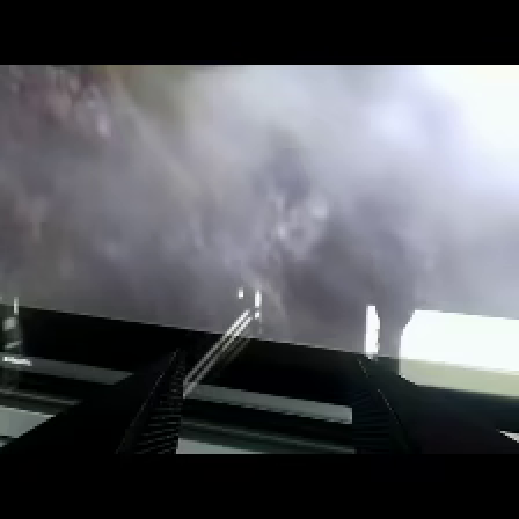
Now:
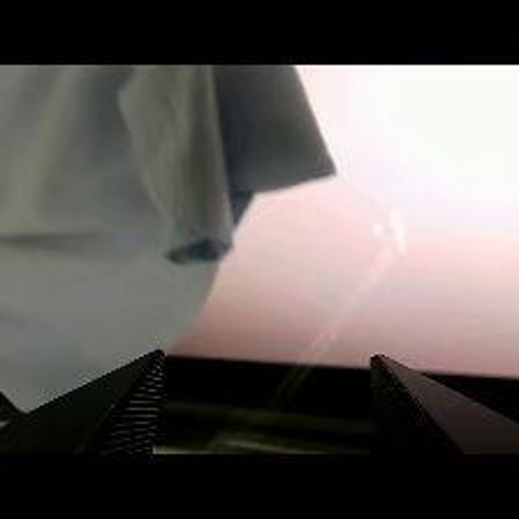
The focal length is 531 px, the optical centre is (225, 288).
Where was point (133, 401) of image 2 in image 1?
on the gripper
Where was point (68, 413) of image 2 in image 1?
on the gripper
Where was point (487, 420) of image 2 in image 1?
on the gripper
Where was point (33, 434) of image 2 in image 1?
on the gripper
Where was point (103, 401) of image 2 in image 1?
on the gripper
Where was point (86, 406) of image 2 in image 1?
on the gripper
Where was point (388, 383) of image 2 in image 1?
on the gripper
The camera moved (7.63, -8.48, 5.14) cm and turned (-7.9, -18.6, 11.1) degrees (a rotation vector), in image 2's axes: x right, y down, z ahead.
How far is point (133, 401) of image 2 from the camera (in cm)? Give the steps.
Same point in image 1: it moves with the camera, so can't triangulate
Estimated depth ≈ 14.2 cm
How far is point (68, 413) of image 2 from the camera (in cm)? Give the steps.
Same point in image 1: it moves with the camera, so can't triangulate
Estimated depth ≈ 11.7 cm
